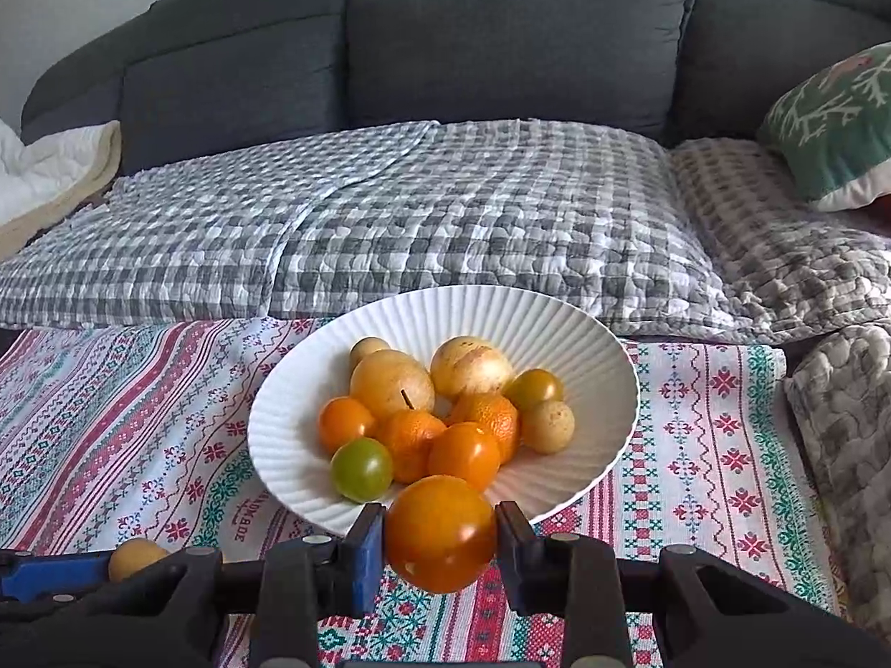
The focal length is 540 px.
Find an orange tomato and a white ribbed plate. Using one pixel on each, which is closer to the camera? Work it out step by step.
Orange tomato: pixel (437, 527), depth ~ 12.8 cm
White ribbed plate: pixel (537, 330), depth ~ 32.9 cm
Comparison: 12.8 < 32.9
Closer: orange tomato
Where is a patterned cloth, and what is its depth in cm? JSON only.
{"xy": [91, 440], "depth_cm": 33.5}
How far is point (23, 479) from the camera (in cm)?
31.9
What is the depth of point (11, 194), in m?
0.870
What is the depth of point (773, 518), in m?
0.224
